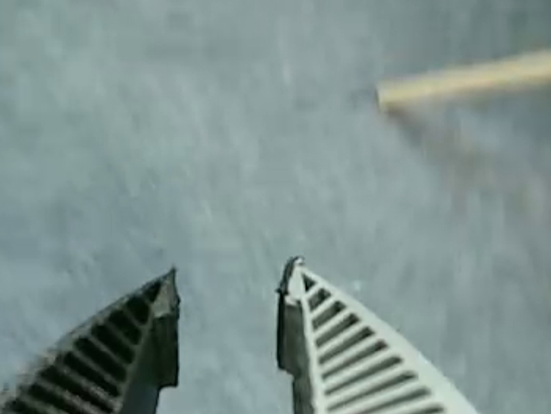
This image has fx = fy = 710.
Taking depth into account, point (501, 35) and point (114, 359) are 16.6 cm apart.
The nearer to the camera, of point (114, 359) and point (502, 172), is point (114, 359).
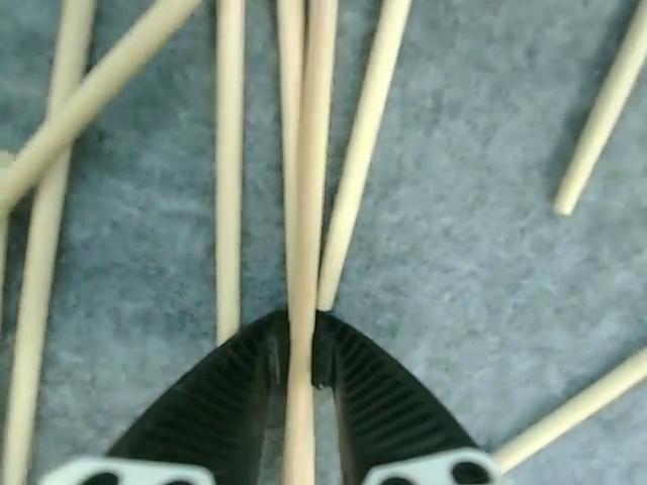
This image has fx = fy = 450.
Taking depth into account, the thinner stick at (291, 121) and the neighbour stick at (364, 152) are 2.0 cm apart.
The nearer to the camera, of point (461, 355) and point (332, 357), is point (332, 357).
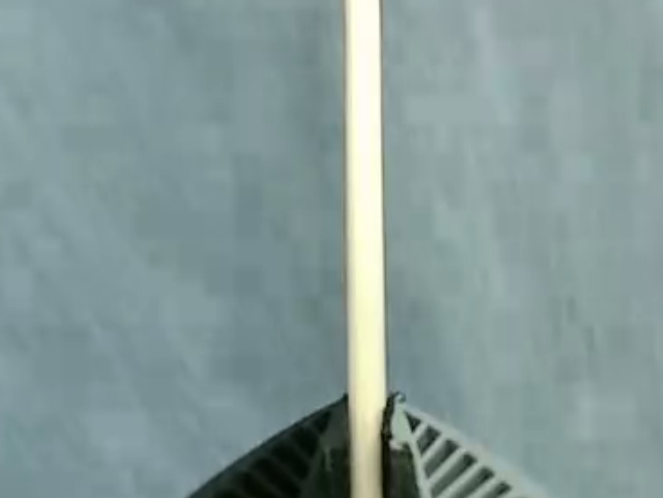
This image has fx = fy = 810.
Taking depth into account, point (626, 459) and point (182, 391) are 8.2 cm apart.
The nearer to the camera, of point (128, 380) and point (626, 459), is point (626, 459).
